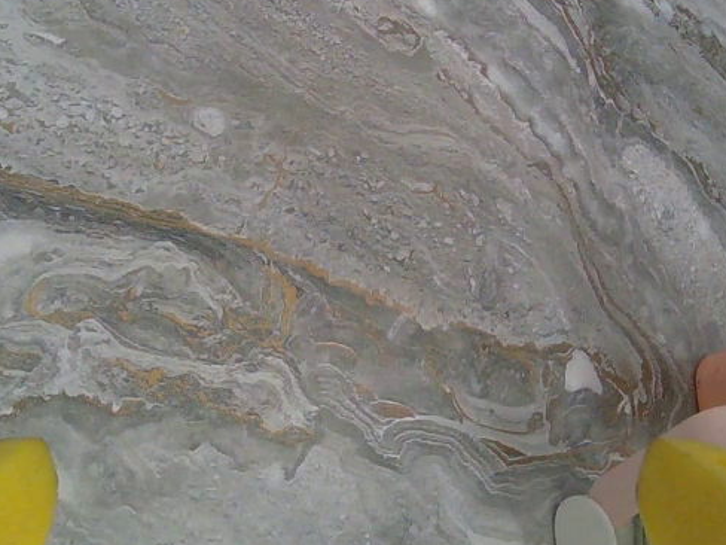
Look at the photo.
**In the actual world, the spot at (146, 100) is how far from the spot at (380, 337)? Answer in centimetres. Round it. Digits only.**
11

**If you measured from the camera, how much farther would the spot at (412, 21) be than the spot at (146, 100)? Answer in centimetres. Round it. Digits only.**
6

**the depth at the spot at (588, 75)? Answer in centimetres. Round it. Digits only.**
29

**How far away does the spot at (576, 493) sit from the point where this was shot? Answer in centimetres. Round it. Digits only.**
23

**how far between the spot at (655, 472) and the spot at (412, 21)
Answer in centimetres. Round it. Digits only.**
21

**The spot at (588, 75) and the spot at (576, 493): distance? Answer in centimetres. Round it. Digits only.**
20

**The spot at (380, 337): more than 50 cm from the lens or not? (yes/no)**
no

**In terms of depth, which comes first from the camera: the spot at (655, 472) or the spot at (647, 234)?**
spot at (655, 472)

